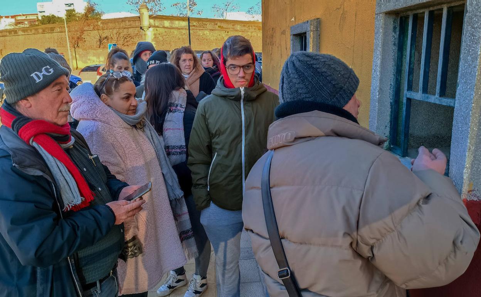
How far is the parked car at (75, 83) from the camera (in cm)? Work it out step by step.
Opposite edges: (70, 74), (70, 91)
Actual size: about 28.8 cm
Apparent size = 91 - 74 = 17 px
Focal length: about 330 px
Depth = focal length * actual size / apparent size = 330 * 28.8 / 17 = 559.1 cm
